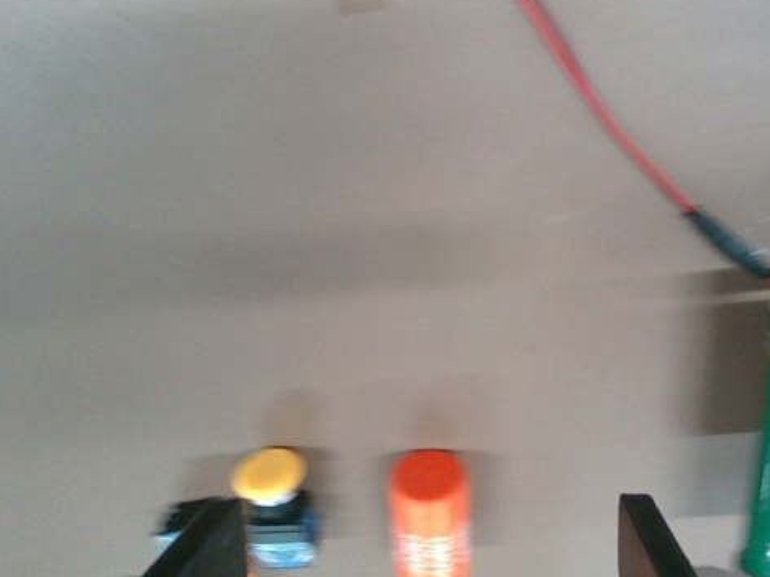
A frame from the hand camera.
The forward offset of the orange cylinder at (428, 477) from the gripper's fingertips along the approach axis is 21 cm.
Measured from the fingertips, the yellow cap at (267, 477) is 25 cm away.
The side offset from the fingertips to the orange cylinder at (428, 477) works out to 2 cm to the left.
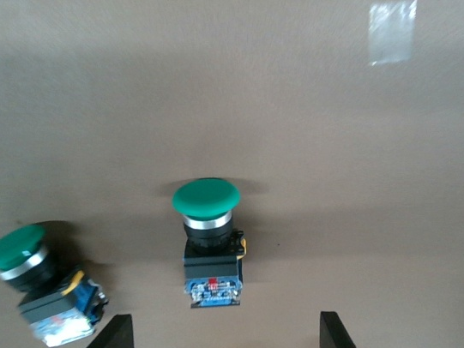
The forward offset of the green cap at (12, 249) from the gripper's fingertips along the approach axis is 3 cm.
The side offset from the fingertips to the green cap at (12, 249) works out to 13 cm to the left.
